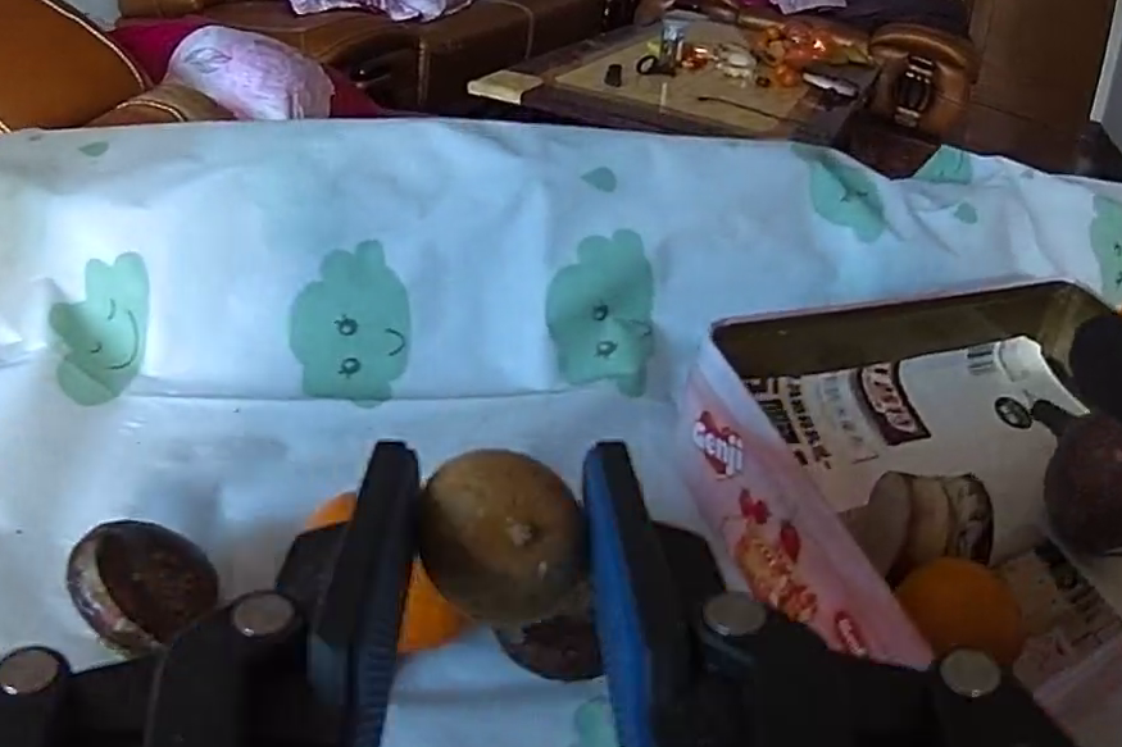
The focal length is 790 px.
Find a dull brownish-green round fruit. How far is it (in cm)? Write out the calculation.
Location: (495, 523)
Edges: (427, 573), (575, 499)
Size in the image = √((575 − 427)² + (573 − 499)²) = 165 px
Real size ≈ 2.4 cm
Depth = focal length × real size ÷ size in the image = 790 × 2.4 ÷ 165 = 11.5 cm
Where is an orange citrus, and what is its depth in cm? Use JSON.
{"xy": [431, 622], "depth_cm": 16.6}
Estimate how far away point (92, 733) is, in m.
0.064
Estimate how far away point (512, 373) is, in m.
0.272
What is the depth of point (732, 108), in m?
1.662
